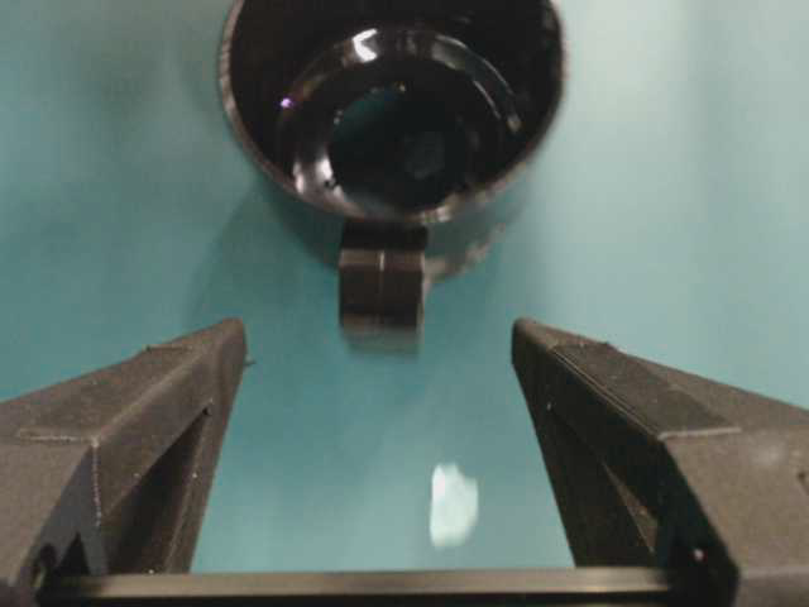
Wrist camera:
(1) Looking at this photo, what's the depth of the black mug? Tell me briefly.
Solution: Depth: 227 mm.
